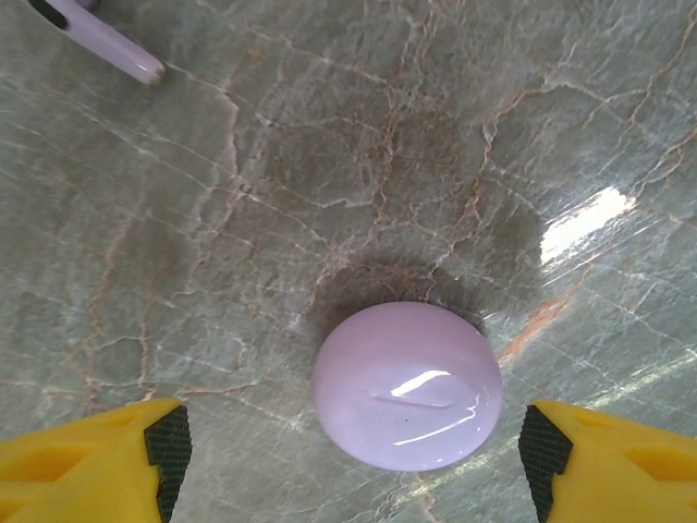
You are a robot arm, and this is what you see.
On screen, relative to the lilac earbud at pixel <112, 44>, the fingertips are lower.
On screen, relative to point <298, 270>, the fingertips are lower.
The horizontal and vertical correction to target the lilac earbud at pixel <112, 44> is 5 centimeters to the left and 7 centimeters up.
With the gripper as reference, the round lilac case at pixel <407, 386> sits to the right.
